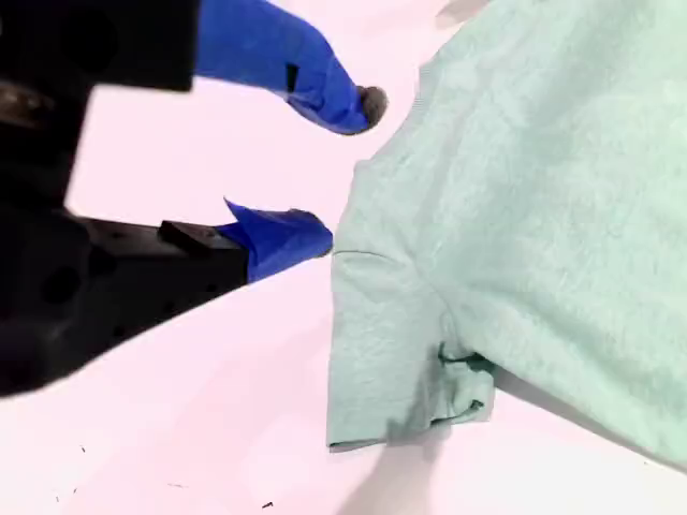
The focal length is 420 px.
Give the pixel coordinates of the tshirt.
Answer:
[537, 193]

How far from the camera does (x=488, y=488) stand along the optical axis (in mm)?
123

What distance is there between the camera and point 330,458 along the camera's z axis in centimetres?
15.3
